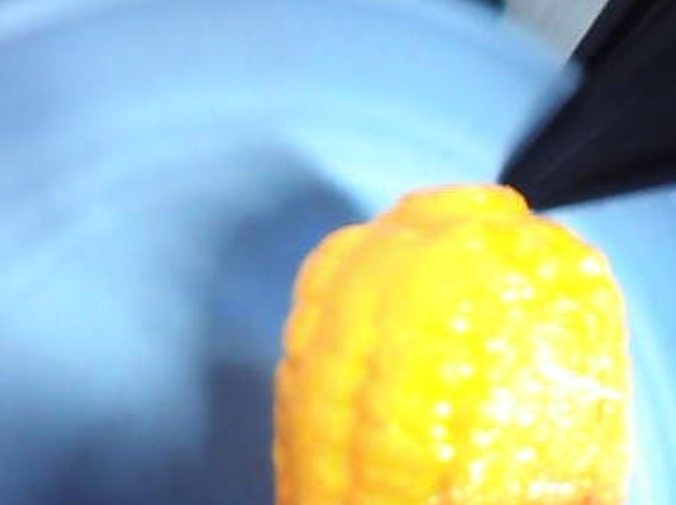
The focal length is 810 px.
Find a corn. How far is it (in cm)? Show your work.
Pixel: (456, 464)
Edge pixels: (276, 478), (621, 501)
Apparent span = sqrt((621 - 276)^2 + (501 - 478)^2) = 346 px
Physical span ≈ 3.8 cm
Distance = focal length * physical span / apparent span = 810 * 3.8 / 346 = 8.9 cm
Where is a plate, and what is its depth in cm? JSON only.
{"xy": [70, 283], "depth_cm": 15.7}
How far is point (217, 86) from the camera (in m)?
0.155
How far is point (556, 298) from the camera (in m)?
0.085
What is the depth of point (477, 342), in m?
0.082
